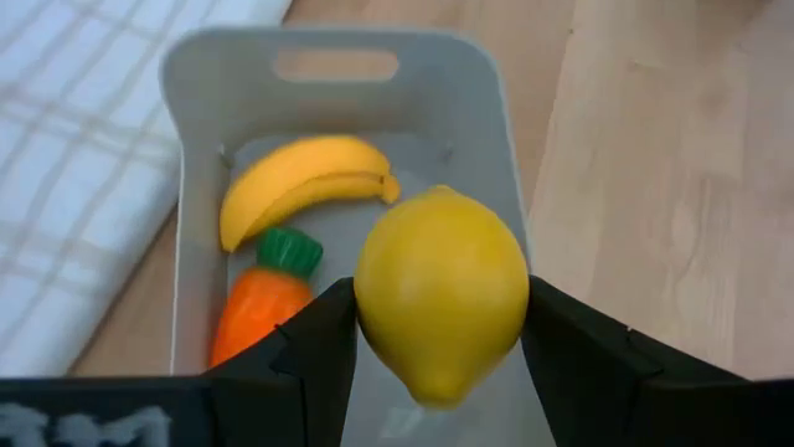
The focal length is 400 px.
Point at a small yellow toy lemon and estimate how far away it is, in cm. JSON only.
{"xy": [443, 288], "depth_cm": 8.1}
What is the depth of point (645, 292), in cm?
24.2
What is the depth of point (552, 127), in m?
0.265
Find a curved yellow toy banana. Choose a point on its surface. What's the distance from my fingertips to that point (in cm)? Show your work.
Where the fingertips would meet: at (438, 294), depth ≈ 10.9 cm
Curved yellow toy banana: at (300, 185), depth ≈ 19.4 cm
Forward = object depth − fingertip depth = 19.4 − 10.9 = 8.5 cm
Right of the fingertips ≈ -5.8 cm
Down from the fingertips ≈ -3.8 cm
Distance = √(forward² + right² + down²) = √(8.5² + (-5.8)² + (-3.8)²) = 11.0 cm
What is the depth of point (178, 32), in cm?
22.9
